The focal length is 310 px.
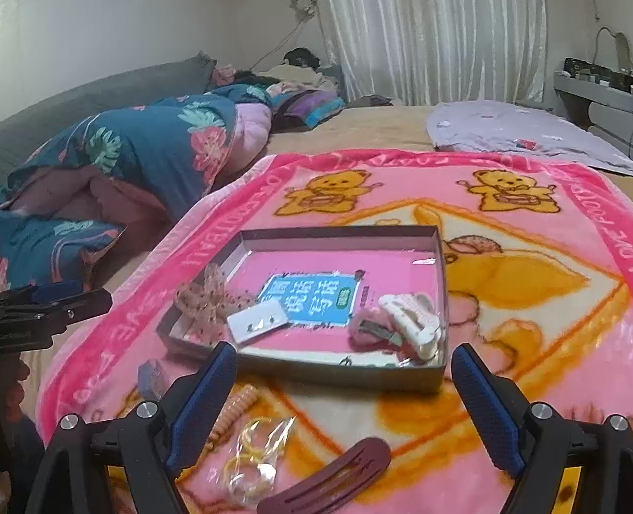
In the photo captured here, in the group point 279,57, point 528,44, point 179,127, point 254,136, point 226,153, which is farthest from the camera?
point 279,57

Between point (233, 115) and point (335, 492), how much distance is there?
0.816 meters

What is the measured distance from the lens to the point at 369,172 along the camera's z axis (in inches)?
26.81

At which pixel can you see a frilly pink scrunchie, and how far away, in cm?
[207,298], 36.4 cm

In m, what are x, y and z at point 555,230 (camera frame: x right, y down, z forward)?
(0.374, -0.046, 0.373)

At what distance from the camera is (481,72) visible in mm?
2025

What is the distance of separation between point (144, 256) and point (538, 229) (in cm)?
77.3

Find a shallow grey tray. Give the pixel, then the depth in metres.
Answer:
(297, 371), 0.254 metres

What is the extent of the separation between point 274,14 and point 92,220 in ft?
8.955

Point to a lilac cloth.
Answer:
(522, 136)

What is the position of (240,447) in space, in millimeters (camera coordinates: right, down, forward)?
(-67, 159, 215)

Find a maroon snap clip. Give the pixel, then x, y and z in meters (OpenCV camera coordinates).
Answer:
(324, 485), at (0.002, 0.161, 0.172)

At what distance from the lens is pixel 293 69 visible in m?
2.191

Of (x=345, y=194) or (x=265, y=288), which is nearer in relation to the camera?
(x=265, y=288)

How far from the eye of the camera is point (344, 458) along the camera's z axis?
0.189 metres

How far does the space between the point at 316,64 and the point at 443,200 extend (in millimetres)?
2506

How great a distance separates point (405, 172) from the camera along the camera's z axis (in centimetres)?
65.0

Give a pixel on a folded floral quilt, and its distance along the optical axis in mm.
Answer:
(147,153), 534 mm

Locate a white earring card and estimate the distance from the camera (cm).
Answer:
[258, 321], 33.0 cm

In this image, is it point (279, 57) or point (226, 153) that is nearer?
point (226, 153)

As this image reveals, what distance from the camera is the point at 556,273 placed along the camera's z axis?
303 millimetres

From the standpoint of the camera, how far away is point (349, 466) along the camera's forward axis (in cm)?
18.2

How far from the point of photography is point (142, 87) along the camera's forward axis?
1388 millimetres
